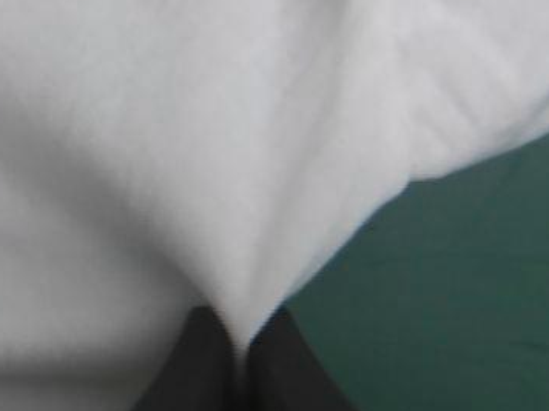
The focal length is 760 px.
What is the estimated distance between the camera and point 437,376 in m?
0.192

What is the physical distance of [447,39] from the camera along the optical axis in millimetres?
171

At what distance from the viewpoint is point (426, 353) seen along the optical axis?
19.0 cm

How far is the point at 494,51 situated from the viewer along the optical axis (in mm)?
173

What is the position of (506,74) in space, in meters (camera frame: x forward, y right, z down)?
(0.173, 0.052, -0.029)

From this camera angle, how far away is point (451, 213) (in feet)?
0.604

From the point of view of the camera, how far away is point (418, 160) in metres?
0.175

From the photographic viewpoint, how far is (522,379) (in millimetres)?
195

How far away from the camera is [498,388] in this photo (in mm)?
195

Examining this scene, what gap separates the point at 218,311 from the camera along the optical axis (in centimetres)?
11.4
